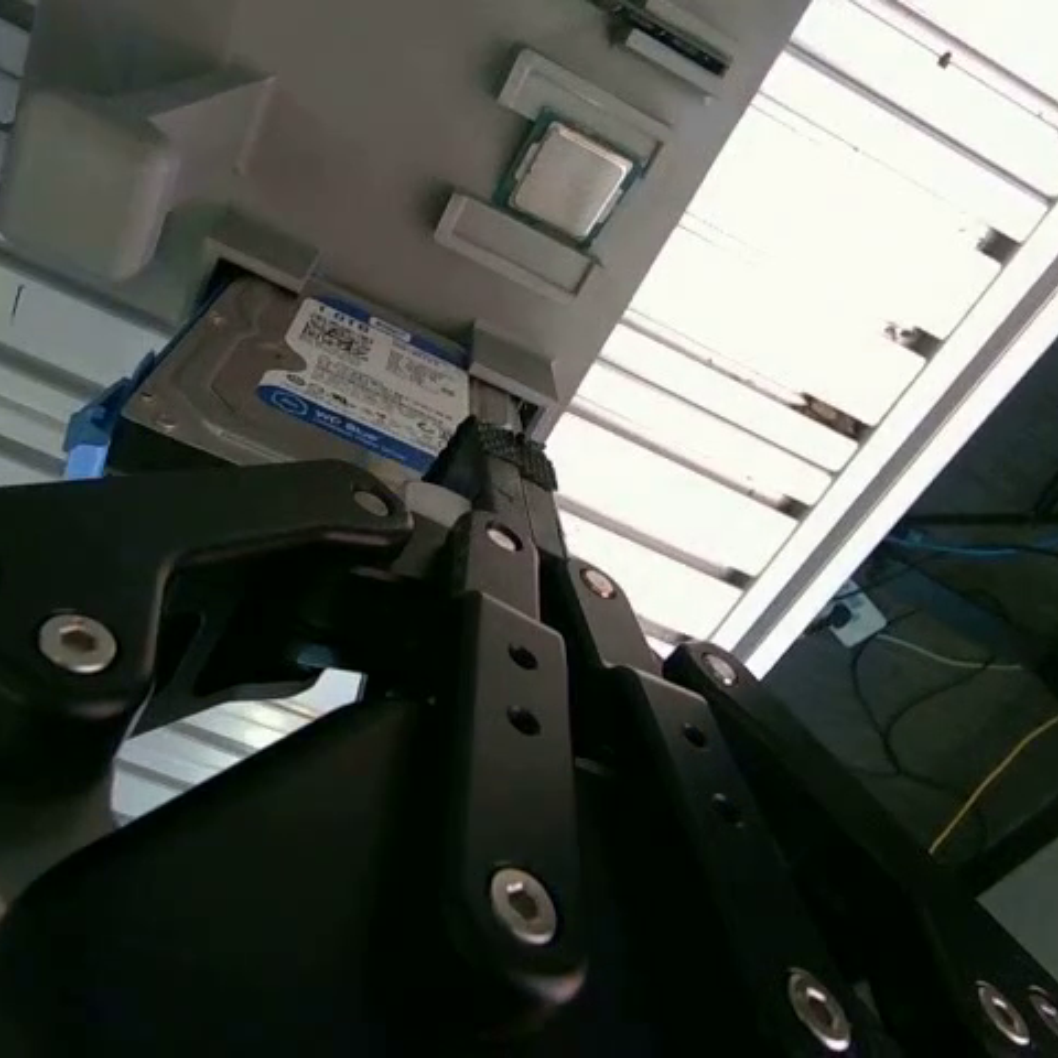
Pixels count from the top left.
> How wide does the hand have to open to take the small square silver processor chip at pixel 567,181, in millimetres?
about 33 millimetres
